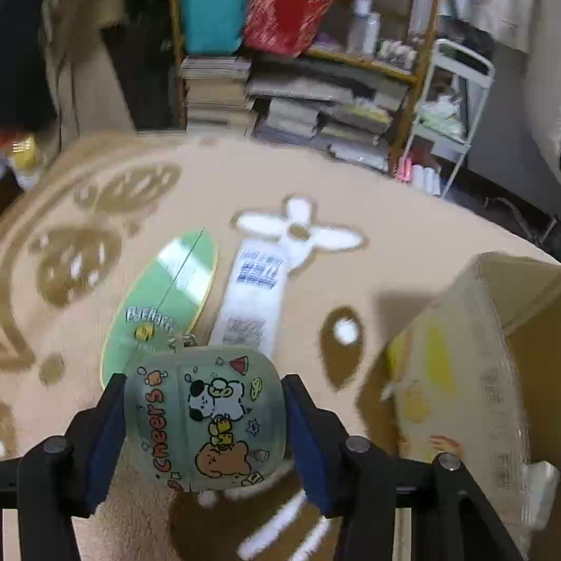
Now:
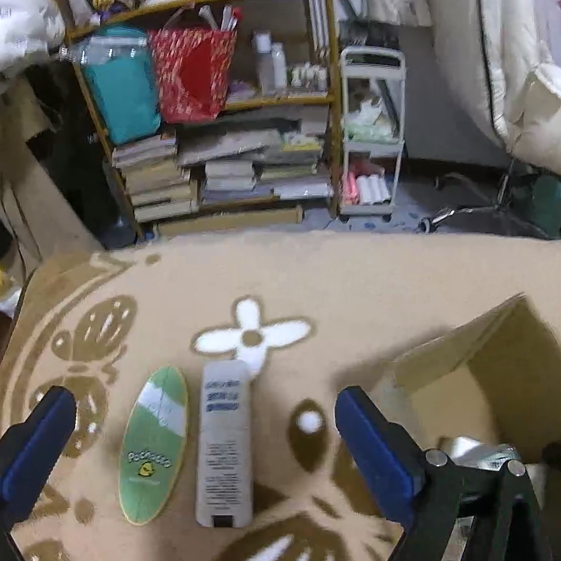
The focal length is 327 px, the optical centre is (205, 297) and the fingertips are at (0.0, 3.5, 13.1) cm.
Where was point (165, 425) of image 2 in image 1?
[182, 287]
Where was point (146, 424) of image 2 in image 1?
[159, 282]
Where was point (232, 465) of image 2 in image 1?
[253, 348]
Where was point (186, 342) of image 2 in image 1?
[227, 216]
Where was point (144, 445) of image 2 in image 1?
[151, 303]
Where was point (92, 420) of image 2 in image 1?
[96, 269]
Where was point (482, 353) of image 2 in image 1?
[528, 327]
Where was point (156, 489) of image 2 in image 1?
[150, 356]
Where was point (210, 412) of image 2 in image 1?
[240, 283]
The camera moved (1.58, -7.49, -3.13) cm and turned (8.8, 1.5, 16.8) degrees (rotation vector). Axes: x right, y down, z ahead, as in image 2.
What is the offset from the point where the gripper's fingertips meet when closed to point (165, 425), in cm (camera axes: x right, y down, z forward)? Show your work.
In image 1: (182, 287)
Lens distortion: too large to triangulate
Estimated depth ~ 26.1 cm
Right of the camera ~ -3.4 cm
Down from the camera ~ 10.9 cm
From the fingertips = (right, down, depth) - fingertips = (-3.4, 10.9, 26.1) - (0.0, 3.5, 13.1) = (-3.4, 7.4, 13.0) cm
Between the fingers? no
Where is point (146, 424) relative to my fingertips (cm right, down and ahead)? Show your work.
In image 1: (159, 282)
Lens distortion: too large to triangulate
Estimated depth ~ 26.5 cm
Right of the camera ~ -5.2 cm
Down from the camera ~ 11.1 cm
From the fingertips = (right, down, depth) - fingertips = (-5.2, 11.1, 26.5) - (0.0, 3.5, 13.1) = (-5.2, 7.6, 13.4) cm
Between the fingers? no
